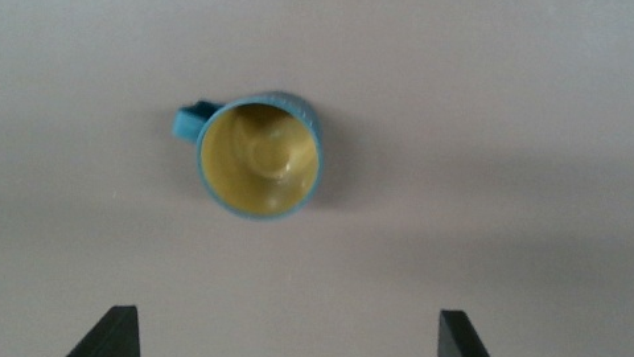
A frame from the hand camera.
- tool-frame up/down offset to the cup: Up: 0.4 inches
- gripper lateral delta to the cup: Left: 1.7 inches
- the cup forward separation from the jaw tips along the gripper's axis: 10.8 inches
